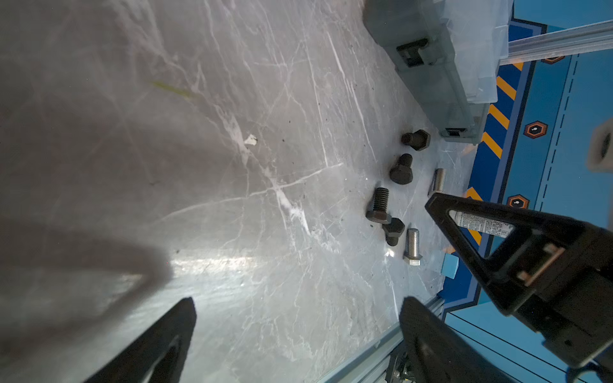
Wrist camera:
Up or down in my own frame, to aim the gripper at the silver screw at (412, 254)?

down

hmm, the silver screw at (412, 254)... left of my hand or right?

right

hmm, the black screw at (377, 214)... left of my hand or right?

right

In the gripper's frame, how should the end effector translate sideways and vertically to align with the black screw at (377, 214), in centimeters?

right by 8.4 centimeters / down by 3.4 centimeters

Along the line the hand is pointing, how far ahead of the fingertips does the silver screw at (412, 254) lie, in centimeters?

18.7 centimeters

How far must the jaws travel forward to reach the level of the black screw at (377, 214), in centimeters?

12.3 centimeters

